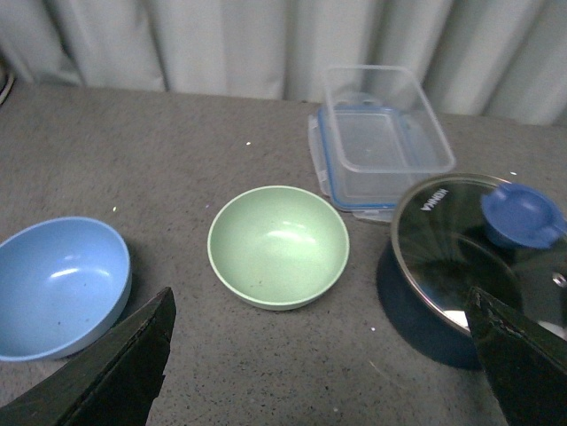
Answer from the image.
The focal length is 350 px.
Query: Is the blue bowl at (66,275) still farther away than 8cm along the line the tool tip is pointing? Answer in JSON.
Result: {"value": true}
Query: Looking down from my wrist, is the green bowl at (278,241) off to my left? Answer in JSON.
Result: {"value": true}
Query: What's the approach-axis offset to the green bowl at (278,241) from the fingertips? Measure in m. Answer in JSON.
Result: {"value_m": 0.252}
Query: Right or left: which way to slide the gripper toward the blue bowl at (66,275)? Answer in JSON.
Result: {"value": "left"}
